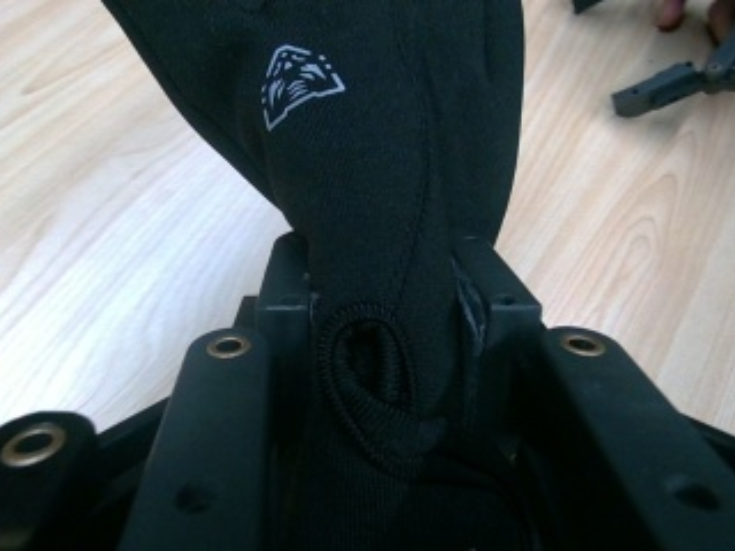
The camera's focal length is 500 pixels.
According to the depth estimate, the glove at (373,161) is 9.1 cm from the camera.
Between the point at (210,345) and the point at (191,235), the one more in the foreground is the point at (210,345).
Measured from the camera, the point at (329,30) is 9.5 cm away.
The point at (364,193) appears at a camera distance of 9.0 cm.
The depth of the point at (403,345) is 8.3 cm.
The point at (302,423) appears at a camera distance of 8.4 cm.
